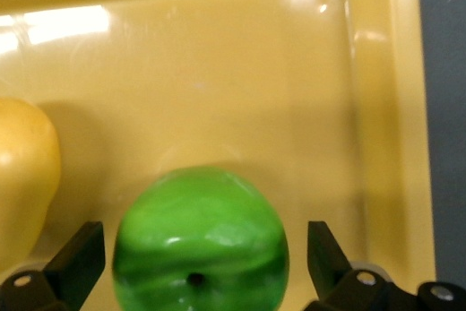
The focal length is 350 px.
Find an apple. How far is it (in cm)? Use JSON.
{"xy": [202, 254], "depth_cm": 12.8}
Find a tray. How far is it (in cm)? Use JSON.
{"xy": [248, 45], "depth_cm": 19.0}
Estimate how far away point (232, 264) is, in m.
0.13
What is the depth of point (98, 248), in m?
0.15
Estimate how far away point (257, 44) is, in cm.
19.1
